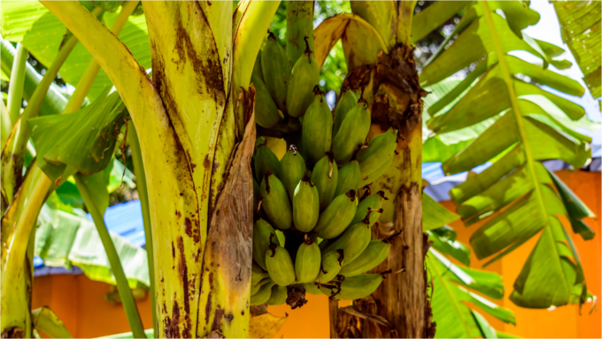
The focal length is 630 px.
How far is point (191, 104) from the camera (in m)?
0.830
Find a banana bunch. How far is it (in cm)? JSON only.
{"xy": [314, 187], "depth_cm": 90.1}
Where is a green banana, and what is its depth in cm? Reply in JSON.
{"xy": [302, 83], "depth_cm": 96.7}
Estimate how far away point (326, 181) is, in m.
0.929
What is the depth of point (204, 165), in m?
0.826
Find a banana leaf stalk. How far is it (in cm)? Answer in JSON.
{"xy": [145, 214], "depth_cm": 123.7}
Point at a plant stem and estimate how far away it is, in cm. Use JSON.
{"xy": [17, 84], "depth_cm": 138.3}
